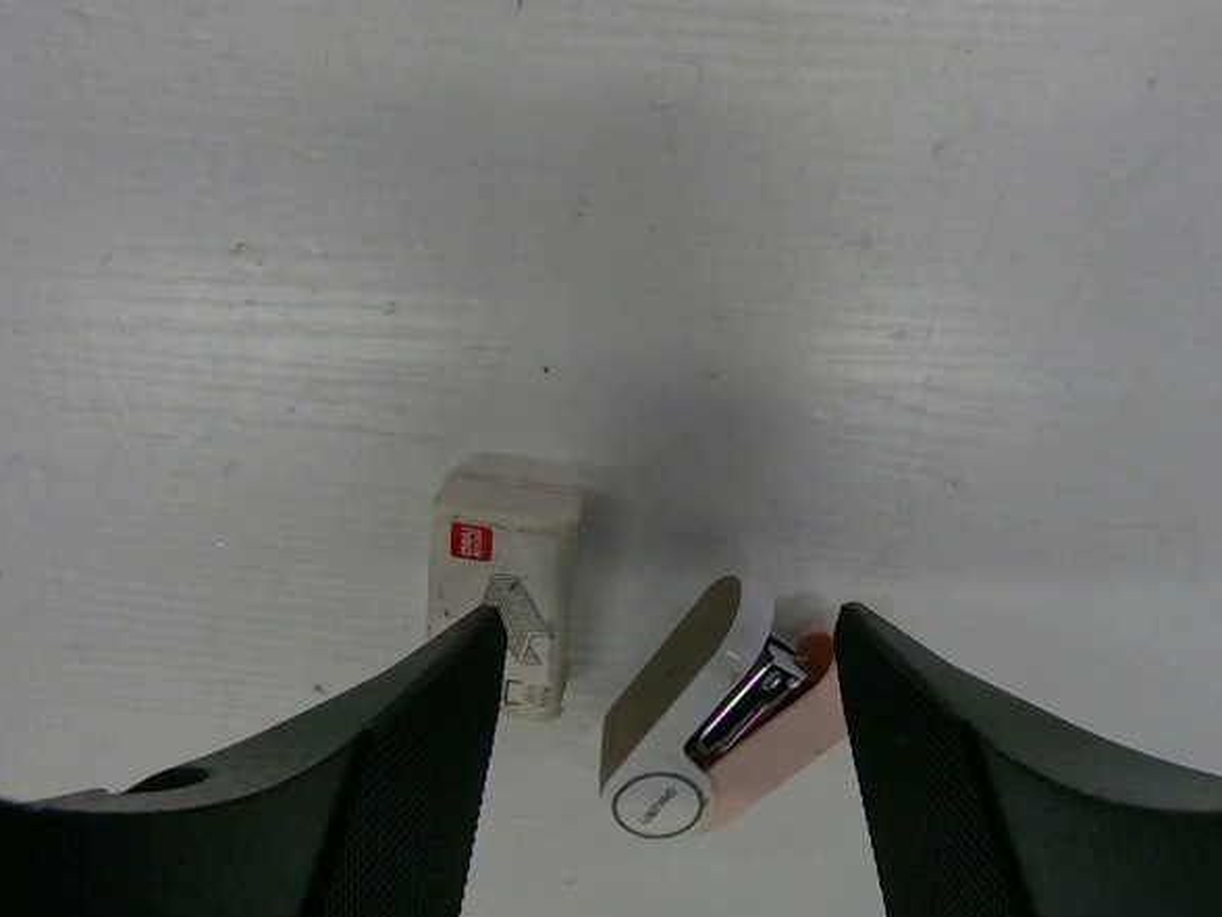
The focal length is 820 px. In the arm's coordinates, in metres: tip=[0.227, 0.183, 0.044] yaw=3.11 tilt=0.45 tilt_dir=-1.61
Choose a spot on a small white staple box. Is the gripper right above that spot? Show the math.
Small white staple box: at (506, 529)
Going straight down, the gripper lands at: (670, 523)
Gap right in the image ~ -0.033 m
Gap up in the image ~ 0.007 m
Image right, in the arm's axes = (cos(yaw), sin(yaw)) = (cos(3.11), sin(3.11)) = (-1.000, 0.032)
Image up, in the arm's axes = (-sin(yaw), cos(yaw)) = (-0.032, -1.000)
Move = gap right * image right + gap up * image up = -0.033 * (-1.000, 0.032) + 0.007 * (-0.032, -1.000) = (0.033, -0.008) m
New position = tip + move = (0.227, 0.183) + (0.033, -0.008) = (0.260, 0.175) m
Distance to move = sqrt(0.033**2 + (-0.008)**2) = 0.034 m
Lined up (within 0.02 m)? 0.034 >= 0.02, so no
